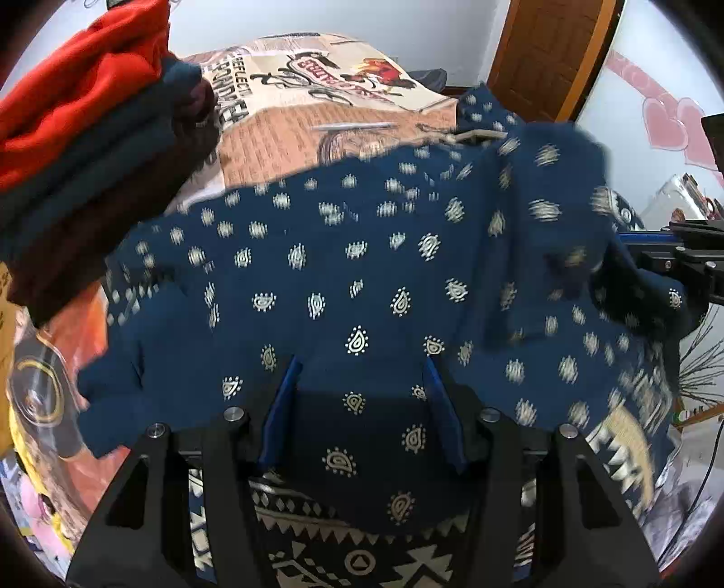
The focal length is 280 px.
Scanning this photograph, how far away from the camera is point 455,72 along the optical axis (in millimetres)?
1449

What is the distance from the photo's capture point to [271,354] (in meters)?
0.11

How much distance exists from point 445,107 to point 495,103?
224mm

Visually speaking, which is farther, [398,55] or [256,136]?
[398,55]

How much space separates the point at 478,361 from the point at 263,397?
0.09m

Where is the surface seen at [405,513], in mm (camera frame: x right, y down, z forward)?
(16, 83, 78)

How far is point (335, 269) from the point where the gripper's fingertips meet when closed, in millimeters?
47

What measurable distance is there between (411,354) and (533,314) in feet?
0.20

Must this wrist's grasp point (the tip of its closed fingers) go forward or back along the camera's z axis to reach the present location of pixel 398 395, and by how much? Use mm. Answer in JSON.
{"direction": "back", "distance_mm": 30}

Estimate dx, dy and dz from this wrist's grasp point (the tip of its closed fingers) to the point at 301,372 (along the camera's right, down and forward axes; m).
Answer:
(-0.024, -0.003, -0.025)

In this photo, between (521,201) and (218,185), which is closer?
(521,201)

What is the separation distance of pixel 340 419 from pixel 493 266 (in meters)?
0.09

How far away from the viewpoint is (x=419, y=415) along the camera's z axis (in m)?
0.10

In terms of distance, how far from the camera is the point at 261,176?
0.22 metres

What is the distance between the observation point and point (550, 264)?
0.10 meters

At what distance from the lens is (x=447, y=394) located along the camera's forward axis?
0.274ft

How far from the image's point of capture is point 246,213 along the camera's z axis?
0.502ft

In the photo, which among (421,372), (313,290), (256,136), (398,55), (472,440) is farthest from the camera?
(398,55)

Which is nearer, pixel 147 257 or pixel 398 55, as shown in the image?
pixel 147 257

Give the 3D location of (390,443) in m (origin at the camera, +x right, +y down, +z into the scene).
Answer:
(0.010, 0.055, 0.090)

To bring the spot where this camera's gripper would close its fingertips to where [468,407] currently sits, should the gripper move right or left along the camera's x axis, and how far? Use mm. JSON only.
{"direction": "right", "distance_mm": 33}

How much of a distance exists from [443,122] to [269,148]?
24.9 centimetres

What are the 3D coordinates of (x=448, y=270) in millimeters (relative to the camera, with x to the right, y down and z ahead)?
(38, -9, 119)

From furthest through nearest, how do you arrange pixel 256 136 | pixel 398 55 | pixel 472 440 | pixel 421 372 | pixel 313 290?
1. pixel 398 55
2. pixel 256 136
3. pixel 313 290
4. pixel 421 372
5. pixel 472 440

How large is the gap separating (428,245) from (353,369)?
6.4 centimetres

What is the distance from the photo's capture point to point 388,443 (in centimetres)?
9.0

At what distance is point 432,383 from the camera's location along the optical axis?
94 millimetres
